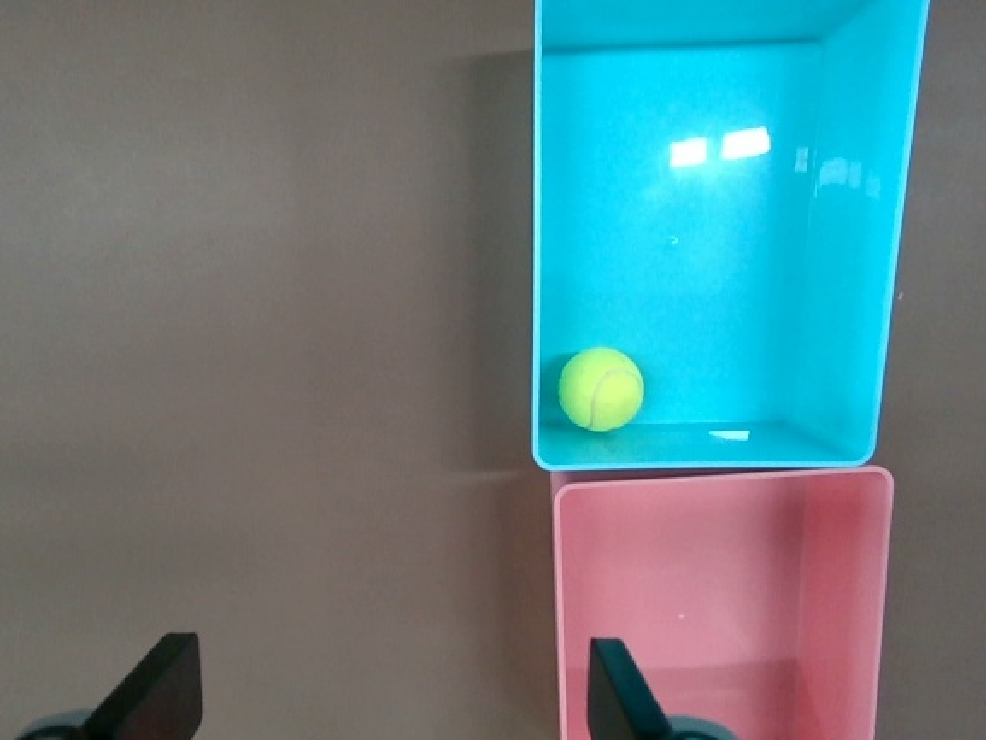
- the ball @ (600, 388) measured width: 6.4 centimetres.
